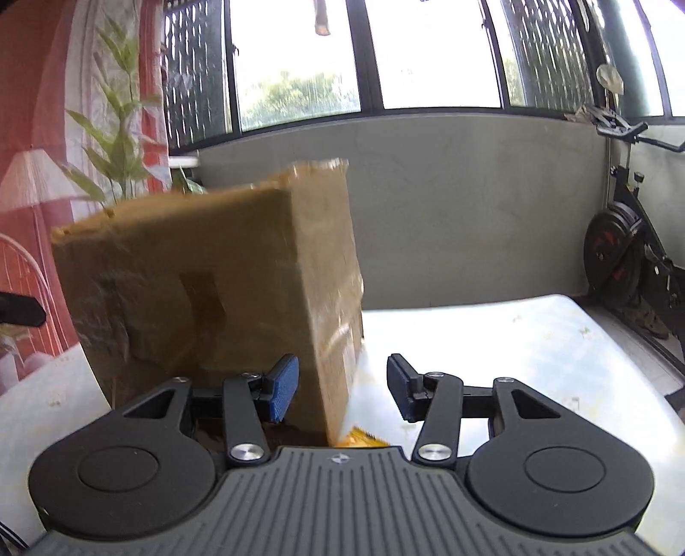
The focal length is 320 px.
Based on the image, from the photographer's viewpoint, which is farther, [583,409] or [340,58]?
[340,58]

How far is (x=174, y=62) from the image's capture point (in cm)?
144.1

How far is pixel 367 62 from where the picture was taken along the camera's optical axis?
1.362 metres

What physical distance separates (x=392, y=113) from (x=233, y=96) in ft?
2.833

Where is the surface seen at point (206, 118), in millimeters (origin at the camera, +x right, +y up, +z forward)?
(-775, 954, 1549)

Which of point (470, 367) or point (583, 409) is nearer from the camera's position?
point (583, 409)

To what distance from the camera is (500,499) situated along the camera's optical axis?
0.039 meters

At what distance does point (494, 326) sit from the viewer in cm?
40.4

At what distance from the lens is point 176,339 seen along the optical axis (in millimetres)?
216

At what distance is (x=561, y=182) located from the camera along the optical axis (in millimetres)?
1318

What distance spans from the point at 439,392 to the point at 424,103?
5.528 feet

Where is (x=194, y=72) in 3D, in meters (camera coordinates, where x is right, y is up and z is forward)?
(-0.883, 1.273, 1.461)

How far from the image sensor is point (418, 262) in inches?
61.13

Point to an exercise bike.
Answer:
(629, 256)

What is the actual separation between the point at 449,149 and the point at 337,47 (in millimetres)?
807

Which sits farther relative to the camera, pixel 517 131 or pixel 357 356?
pixel 517 131

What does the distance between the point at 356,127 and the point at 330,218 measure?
1.311 metres

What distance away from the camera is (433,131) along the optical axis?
133.4 centimetres

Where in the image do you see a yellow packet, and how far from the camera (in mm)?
(364, 436), 242 mm
